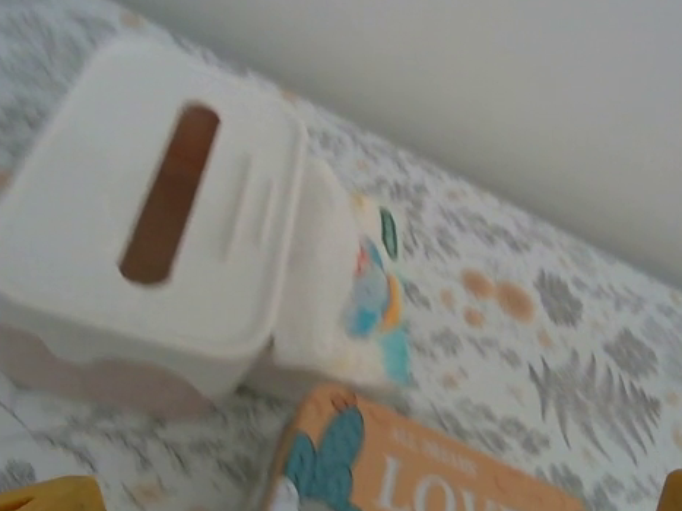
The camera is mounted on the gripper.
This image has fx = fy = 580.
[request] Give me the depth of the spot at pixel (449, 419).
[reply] About 392 millimeters from the camera.
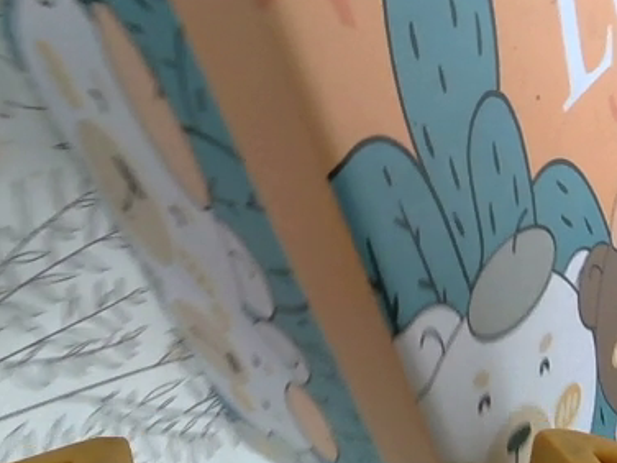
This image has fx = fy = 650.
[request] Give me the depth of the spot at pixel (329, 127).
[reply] About 63 millimeters from the camera.
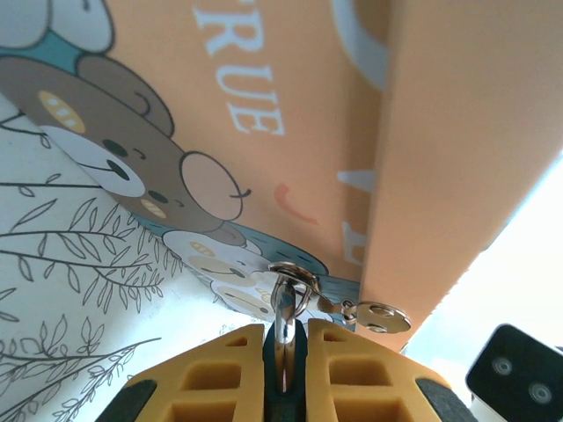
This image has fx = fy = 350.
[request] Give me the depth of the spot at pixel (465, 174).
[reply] About 37 millimeters from the camera.
